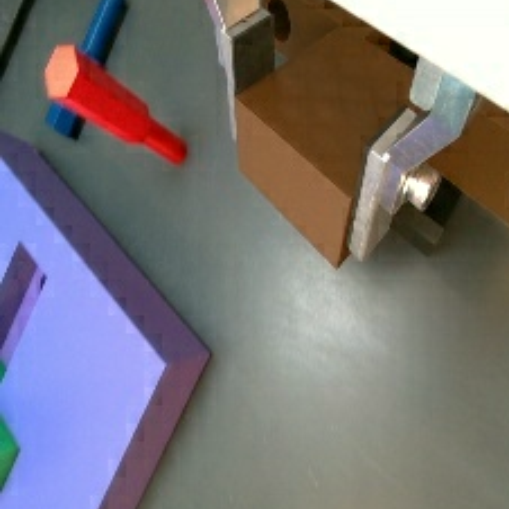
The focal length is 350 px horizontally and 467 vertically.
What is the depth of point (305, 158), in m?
0.14
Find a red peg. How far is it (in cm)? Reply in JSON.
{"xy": [77, 82], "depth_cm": 17.3}
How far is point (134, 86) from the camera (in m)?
0.29
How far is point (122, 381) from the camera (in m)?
0.20
